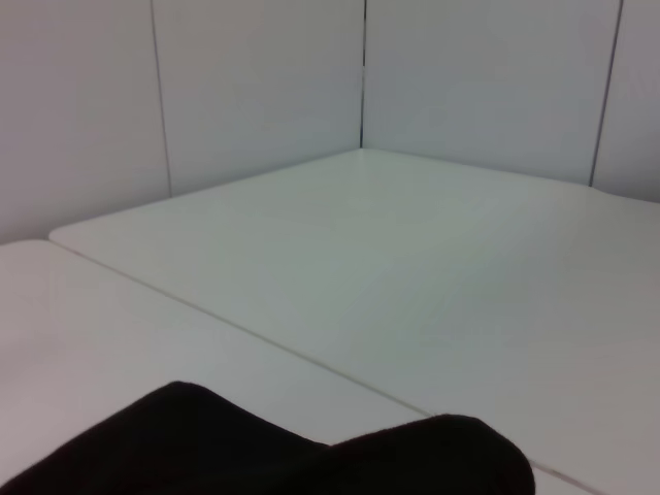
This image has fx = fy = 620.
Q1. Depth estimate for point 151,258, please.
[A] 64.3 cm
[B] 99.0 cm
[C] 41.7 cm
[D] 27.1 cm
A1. A

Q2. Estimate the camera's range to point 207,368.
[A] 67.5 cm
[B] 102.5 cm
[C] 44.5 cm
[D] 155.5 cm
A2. C

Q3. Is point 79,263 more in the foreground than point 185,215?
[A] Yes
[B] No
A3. A

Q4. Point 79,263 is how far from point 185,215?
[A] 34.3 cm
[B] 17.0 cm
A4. B

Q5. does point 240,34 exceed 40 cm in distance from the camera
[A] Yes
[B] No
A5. A

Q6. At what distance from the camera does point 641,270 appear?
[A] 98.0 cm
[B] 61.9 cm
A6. B

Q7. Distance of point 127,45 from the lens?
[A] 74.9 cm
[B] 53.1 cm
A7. A

